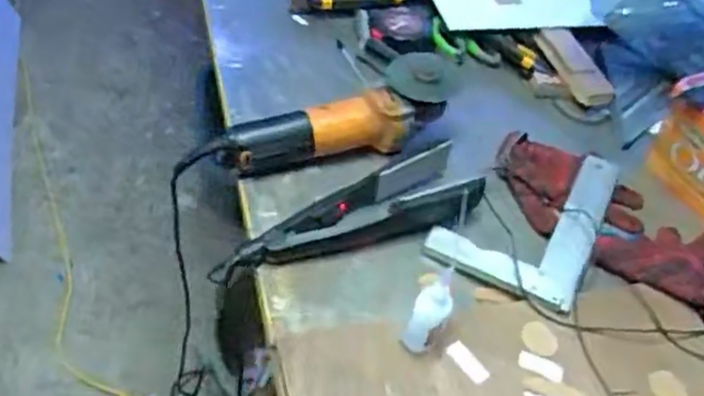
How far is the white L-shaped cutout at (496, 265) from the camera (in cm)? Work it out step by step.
Endpoints: (427, 235), (575, 297)
Real size: about 17.9 cm
Apparent size = sqrt((575 - 427)^2 + (297 - 235)^2) = 160 px
Focal length: about 680 px
Distance = focal length * real size / apparent size = 680 * 17.9 / 160 = 76.1 cm
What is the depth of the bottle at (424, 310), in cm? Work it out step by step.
Endpoints: (452, 268), (410, 352)
Real size: about 8.3 cm
Apparent size = sqrt((452 - 410)^2 + (352 - 268)^2) = 94 px
Distance = focal length * real size / apparent size = 680 * 8.3 / 94 = 60.0 cm
